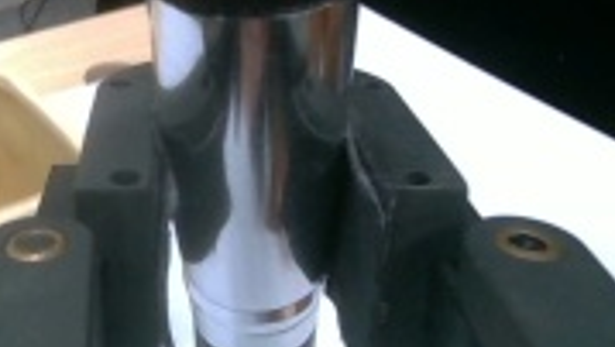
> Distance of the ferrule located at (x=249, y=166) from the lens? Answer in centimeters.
About 8.3 centimeters.
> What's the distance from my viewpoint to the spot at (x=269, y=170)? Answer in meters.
About 0.084 meters.
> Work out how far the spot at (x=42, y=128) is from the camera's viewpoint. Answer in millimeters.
261 millimeters, roughly.
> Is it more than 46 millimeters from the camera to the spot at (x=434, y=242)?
yes
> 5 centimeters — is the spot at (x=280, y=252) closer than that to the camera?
no
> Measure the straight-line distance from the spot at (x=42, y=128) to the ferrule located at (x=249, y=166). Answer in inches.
I get 7.8 inches.
